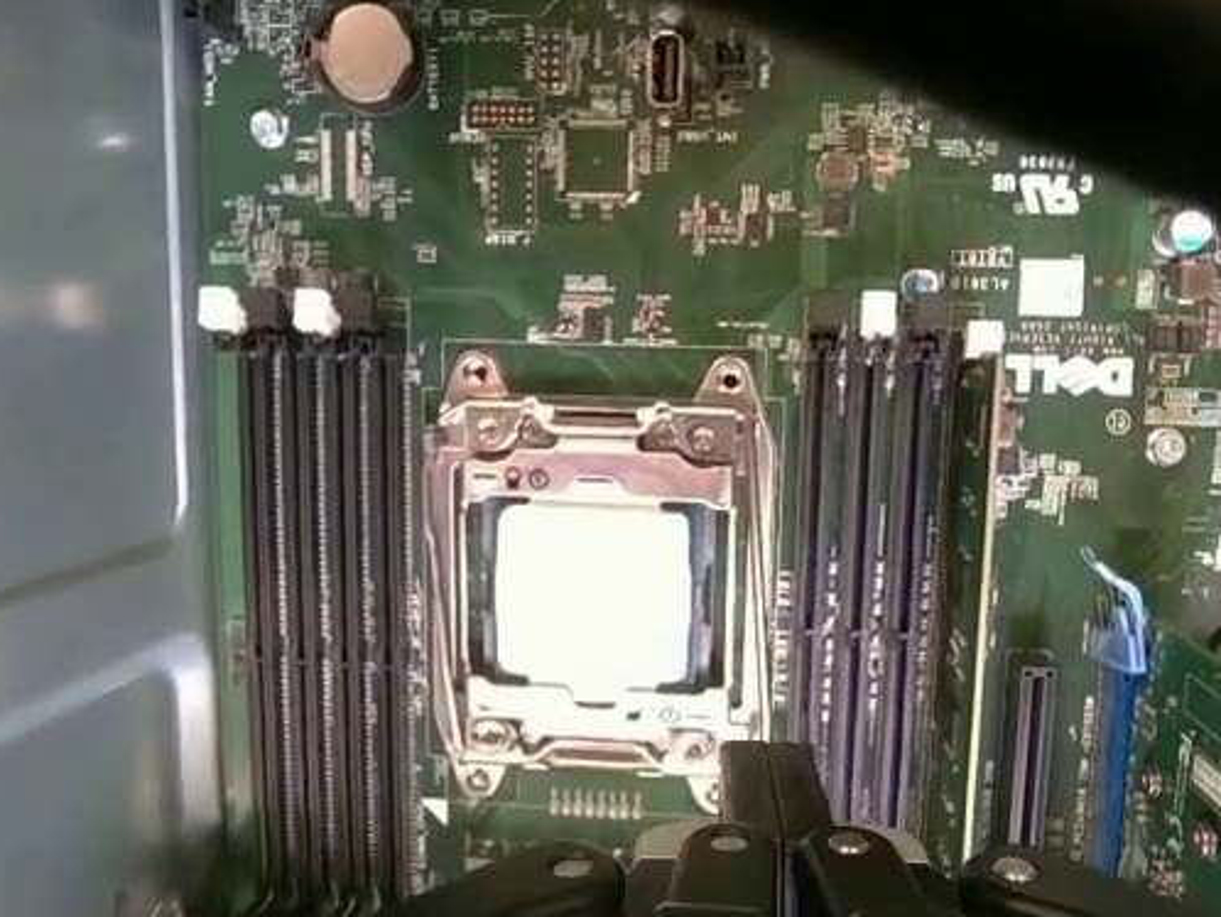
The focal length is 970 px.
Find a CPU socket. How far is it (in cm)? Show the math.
Position in the image: (601, 528)
Opposite edges: (594, 768), (601, 401)
Span in pixels = sqrt((601 - 594)^2 + (768 - 401)^2) = 367 px
Physical span ≈ 8.3 cm
Distance from the camera = focal length * physical span / span in pixels = 970 * 8.3 / 367 = 21.9 cm
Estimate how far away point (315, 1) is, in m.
0.205
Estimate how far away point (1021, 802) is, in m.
0.213
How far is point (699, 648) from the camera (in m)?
0.211
